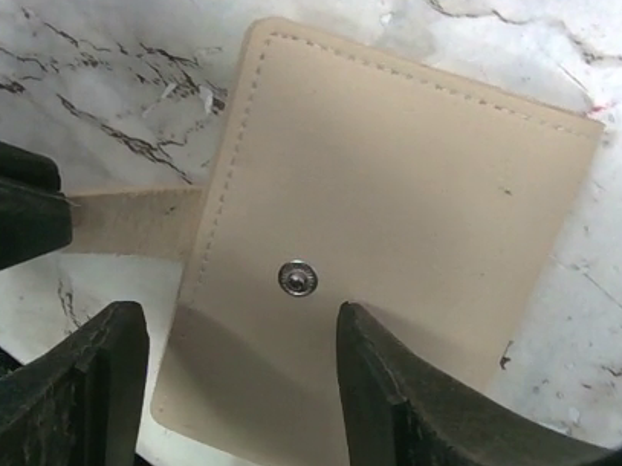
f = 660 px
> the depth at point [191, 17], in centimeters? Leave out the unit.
15.4
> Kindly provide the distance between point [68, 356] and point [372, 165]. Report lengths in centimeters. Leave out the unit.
7.4
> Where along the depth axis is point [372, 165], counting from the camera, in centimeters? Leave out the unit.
14.4
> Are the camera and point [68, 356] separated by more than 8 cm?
yes
